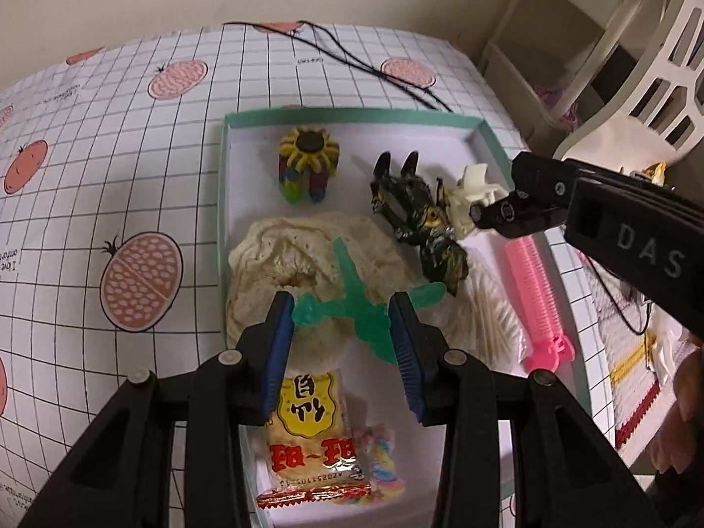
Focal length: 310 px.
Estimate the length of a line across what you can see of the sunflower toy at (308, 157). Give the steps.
True span ≈ 4.7 cm
Edges: (307, 197), (309, 128)
Apparent span = √((309 - 307)² + (197 - 128)²) = 69 px
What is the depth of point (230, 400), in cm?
6.5
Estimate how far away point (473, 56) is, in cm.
46.5
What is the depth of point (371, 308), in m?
0.122
